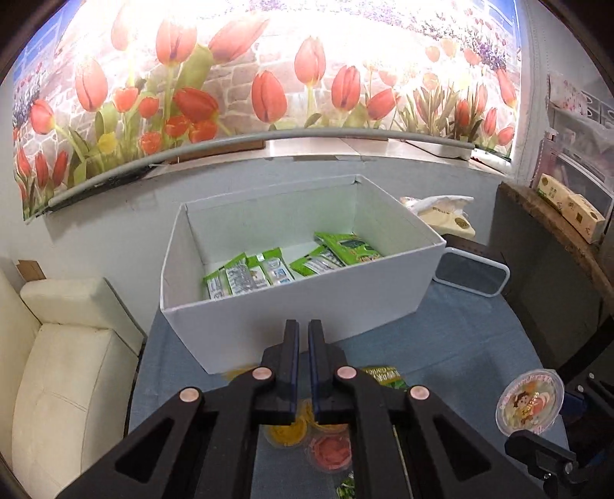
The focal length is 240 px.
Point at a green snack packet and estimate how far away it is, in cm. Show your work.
Position in the image: (237, 272)
Opposite edges: (227, 278), (249, 271)
Span in pixels = √((249 − 227)² + (278 − 271)²) = 23 px
Actual span ≈ 3.3 cm
Depth = focal length × actual span ÷ span in pixels = 240 × 3.3 ÷ 23 = 34.4 cm
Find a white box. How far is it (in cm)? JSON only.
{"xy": [226, 333], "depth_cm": 19.4}
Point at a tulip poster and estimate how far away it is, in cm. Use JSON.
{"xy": [276, 76], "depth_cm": 30.6}
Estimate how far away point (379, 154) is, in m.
0.446
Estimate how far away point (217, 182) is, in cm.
44.0
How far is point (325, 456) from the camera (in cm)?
15.8
